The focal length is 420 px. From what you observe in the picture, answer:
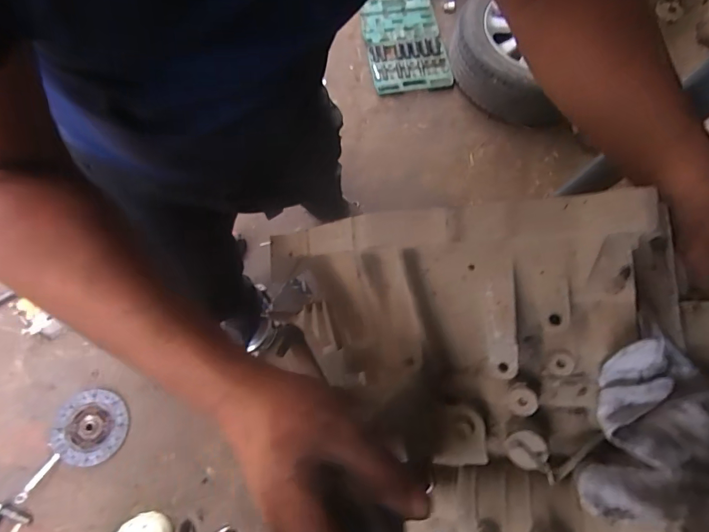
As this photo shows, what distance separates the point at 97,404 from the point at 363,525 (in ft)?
4.129

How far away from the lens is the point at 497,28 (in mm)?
1456

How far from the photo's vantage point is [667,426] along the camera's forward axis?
29.8 cm

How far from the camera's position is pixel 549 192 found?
1529 mm

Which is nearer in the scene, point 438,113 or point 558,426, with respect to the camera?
point 558,426

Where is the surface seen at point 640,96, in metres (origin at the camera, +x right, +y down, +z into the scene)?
(0.229, -0.137, 0.343)

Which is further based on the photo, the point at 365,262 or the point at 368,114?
the point at 368,114

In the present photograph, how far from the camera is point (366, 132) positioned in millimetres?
1621

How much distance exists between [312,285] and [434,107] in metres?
0.943

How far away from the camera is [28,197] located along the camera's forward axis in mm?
265

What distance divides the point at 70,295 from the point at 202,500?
1.130 m

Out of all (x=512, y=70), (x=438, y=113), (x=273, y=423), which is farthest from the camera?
(x=438, y=113)

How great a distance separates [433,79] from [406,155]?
1.068 feet

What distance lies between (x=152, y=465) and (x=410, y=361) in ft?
3.867

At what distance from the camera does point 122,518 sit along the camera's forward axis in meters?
1.152

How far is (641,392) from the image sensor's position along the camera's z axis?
29.6cm

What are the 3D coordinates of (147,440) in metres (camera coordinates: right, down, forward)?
(-0.606, 0.507, 1.215)

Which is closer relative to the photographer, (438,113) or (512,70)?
(512,70)

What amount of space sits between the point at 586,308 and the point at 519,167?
1.408 metres

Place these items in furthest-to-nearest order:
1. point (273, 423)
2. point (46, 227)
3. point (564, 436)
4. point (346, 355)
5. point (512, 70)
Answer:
1. point (512, 70)
2. point (346, 355)
3. point (564, 436)
4. point (46, 227)
5. point (273, 423)

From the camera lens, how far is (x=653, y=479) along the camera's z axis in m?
0.277

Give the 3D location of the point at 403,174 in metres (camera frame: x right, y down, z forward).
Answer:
(0.182, -0.348, 1.574)

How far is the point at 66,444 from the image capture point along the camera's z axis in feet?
3.838
